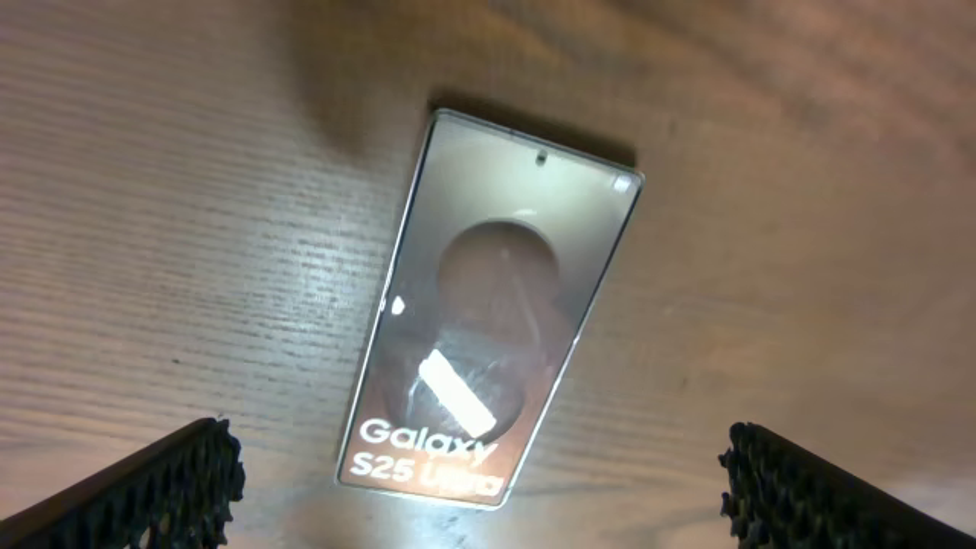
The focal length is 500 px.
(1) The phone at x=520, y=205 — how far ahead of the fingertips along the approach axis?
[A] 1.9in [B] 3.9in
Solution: [B] 3.9in
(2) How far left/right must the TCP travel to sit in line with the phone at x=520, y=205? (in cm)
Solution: Right 1.1cm
